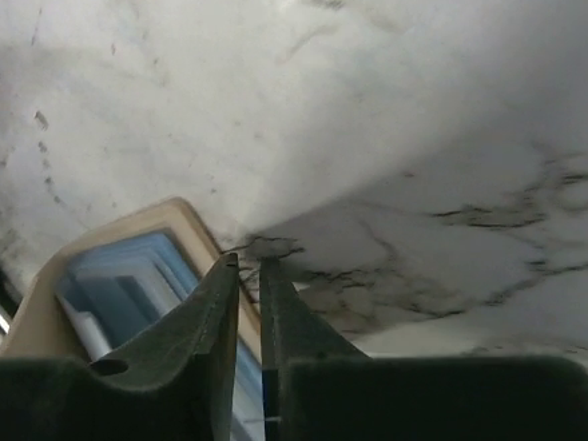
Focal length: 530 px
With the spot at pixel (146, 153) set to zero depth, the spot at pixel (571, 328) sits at -4.0 cm.
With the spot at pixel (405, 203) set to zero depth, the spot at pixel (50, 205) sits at 9.0 cm.
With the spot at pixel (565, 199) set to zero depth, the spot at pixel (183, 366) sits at -2.1 cm.
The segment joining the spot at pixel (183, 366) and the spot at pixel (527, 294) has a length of 7.5 cm.
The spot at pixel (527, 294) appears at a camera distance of 11.2 cm.
